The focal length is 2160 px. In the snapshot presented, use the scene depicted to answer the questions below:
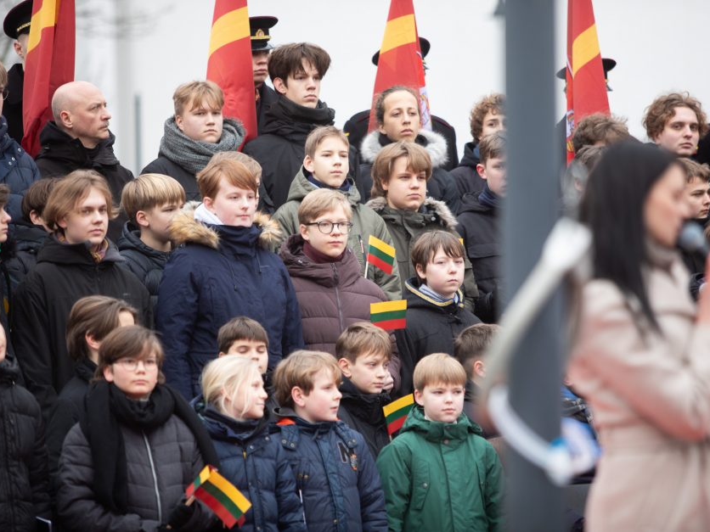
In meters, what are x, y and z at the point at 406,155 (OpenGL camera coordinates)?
(0.33, 0.71, -13.77)

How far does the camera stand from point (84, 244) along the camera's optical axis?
35.4 ft

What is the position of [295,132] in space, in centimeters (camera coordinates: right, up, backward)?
(-40, 90, -1454)

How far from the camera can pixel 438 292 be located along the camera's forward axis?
12.8 m

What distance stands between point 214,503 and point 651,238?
4047 millimetres

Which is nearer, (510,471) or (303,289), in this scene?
(510,471)

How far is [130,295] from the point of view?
36.1 ft

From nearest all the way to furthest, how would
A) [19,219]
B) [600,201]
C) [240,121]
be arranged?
[600,201] < [19,219] < [240,121]

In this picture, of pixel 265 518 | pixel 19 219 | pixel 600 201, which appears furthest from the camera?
pixel 19 219

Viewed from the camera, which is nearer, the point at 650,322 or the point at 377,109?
the point at 650,322

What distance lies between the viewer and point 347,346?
11.4 meters

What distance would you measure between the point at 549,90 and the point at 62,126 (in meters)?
8.80

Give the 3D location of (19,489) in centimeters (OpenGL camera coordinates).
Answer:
(-140, -93, -901)

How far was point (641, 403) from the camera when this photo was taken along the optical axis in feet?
17.3

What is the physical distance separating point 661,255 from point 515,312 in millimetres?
1250

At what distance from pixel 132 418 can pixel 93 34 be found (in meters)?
20.2

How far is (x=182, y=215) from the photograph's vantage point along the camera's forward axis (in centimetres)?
1151

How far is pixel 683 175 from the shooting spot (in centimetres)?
562

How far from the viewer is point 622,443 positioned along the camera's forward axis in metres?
5.43

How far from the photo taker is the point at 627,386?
5271mm

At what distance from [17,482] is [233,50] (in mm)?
7017

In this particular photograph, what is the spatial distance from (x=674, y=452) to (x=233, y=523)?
4.17 meters

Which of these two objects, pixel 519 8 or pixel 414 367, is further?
pixel 414 367
